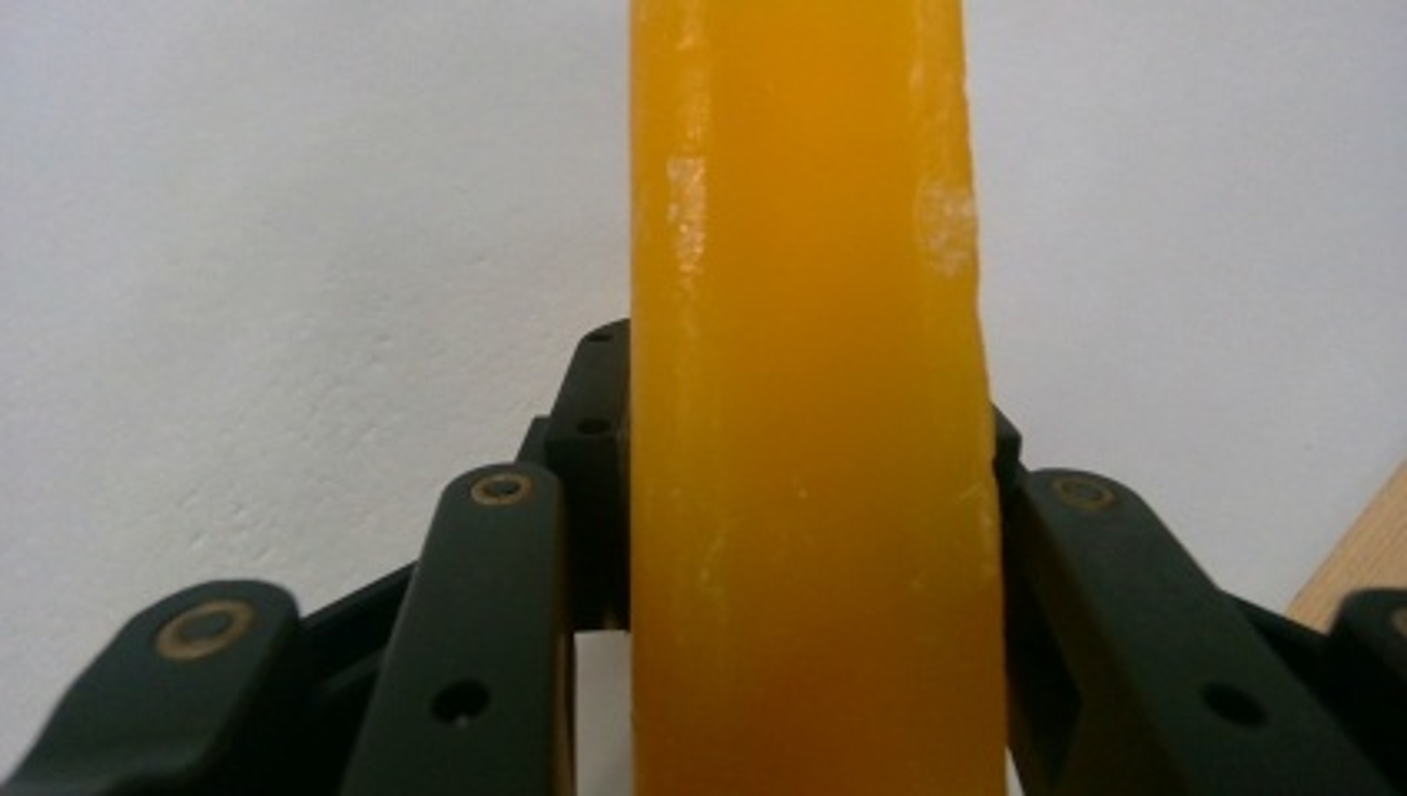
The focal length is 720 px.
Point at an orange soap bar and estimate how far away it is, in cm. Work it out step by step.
Position in the image: (817, 552)
Edges: (632, 398), (987, 398)
Span in pixels = 987 − 632 = 355 px
True span ≈ 3.6 cm
Depth = focal length × true span ÷ span in pixels = 720 × 3.6 ÷ 355 = 7.3 cm
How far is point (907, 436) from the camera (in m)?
0.071
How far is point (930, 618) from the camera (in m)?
0.069
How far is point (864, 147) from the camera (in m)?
0.073
